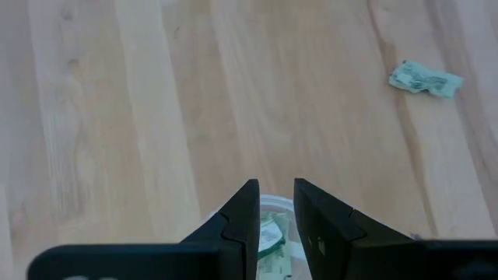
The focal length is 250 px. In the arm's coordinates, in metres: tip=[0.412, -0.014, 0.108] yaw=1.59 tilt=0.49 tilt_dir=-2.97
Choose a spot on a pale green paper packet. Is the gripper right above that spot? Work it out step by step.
Pale green paper packet: pixel (414, 78)
Where the gripper would land: (273, 182)
Error right in the picture: about 0.118 m
Error up in the picture: about 0.085 m
Picture right, in the arm's axes = (cos(yaw), sin(yaw)) = (cos(1.59), sin(1.59)) = (-0.019, 1.000)
Picture up, in the arm's axes = (-sin(yaw), cos(yaw)) = (-1.000, -0.019)
Move = error right * picture right + error up * picture up = 0.118 * (-0.019, 1.000) + 0.085 * (-1.000, -0.019) = (-0.087, 0.116) m
New position = tip + move = (0.412, -0.014) + (-0.087, 0.116) = (0.325, 0.102) m
Distance to move = sqrt((-0.087)^2 + 0.116^2) = 0.145 m
Lined up (within 0.02 m)? 0.145 >= 0.02, so no
